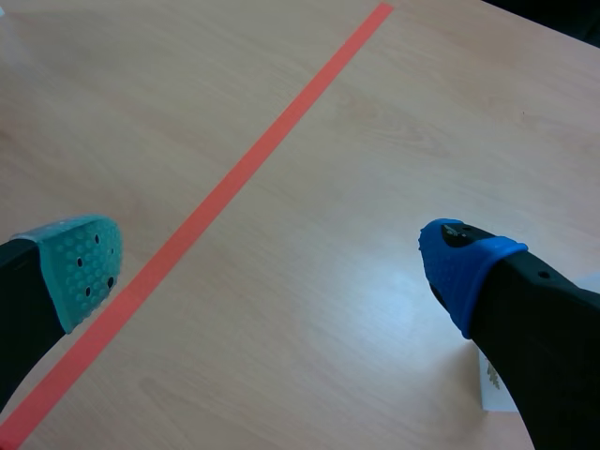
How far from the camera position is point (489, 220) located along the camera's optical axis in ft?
1.179

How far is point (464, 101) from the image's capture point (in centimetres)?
42.7

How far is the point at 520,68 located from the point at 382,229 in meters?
0.313

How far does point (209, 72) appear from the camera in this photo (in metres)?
0.408

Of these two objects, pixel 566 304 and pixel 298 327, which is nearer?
pixel 566 304

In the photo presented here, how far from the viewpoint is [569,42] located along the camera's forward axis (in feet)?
1.634

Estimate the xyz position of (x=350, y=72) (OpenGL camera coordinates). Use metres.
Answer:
(0.052, 0.177, -0.429)

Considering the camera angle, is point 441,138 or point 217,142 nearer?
point 217,142

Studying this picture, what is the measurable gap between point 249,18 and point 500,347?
483 millimetres

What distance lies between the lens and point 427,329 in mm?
306

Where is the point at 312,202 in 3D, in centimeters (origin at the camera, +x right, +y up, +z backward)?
(0.6, 2.0, -34.7)

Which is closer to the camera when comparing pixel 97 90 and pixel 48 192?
pixel 48 192

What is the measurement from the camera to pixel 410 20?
1.591 feet

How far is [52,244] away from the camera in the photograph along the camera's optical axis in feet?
0.282

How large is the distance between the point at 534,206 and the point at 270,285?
11.02 inches

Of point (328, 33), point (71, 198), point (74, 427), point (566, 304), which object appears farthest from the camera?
point (328, 33)

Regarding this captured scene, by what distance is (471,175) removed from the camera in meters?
0.380

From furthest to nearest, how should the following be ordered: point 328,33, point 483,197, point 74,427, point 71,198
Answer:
point 328,33
point 483,197
point 71,198
point 74,427

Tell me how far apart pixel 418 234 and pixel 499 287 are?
10.59 inches

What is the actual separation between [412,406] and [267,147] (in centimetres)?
26.4

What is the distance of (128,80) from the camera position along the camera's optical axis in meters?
0.394

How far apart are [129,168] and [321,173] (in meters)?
0.182

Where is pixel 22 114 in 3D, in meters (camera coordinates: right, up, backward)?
(-0.284, 0.108, -0.362)
